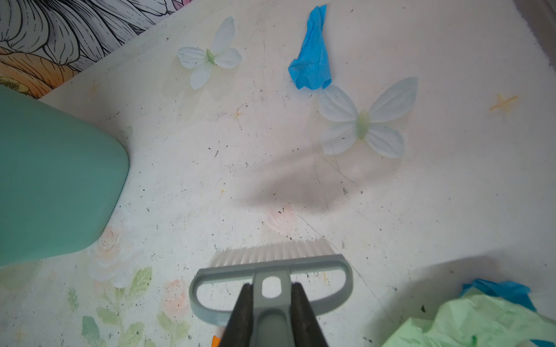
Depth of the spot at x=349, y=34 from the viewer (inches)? 9.4 in, roughly.
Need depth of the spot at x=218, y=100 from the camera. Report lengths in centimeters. 28.1 cm from the camera.
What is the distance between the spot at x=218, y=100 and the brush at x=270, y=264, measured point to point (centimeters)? approx 24.6 cm
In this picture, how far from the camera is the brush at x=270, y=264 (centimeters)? Close to 10.3 cm.
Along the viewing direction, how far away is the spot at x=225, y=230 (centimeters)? Somewhere near 25.1 cm.
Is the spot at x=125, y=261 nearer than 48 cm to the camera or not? yes
